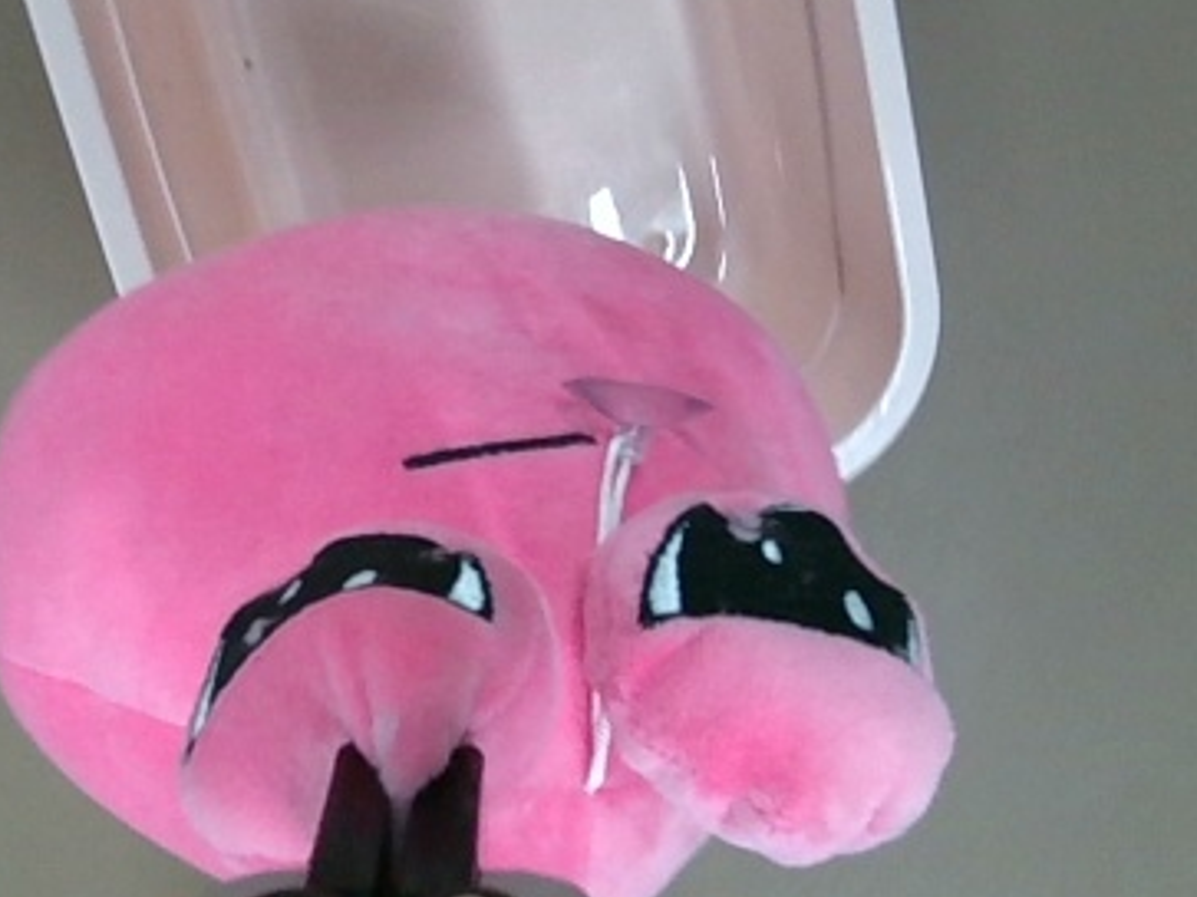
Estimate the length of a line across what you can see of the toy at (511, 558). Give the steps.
True size: about 14.1 cm
Edge pixels: (20, 716), (827, 458)
Size in pixels = sqrt((827 - 20)^2 + (716 - 458)^2) = 847 px
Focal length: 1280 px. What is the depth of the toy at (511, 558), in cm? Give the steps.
Distance from the camera = focal length * true size / size in pixels = 1280 * 14.1 / 847 = 21.3 cm
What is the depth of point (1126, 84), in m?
0.516
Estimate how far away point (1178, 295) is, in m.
0.540
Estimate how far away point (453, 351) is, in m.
0.210
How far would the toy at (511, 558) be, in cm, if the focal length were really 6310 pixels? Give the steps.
Distance from the camera = focal length * true size / size in pixels = 6310 * 14.1 / 847 = 105.0 cm
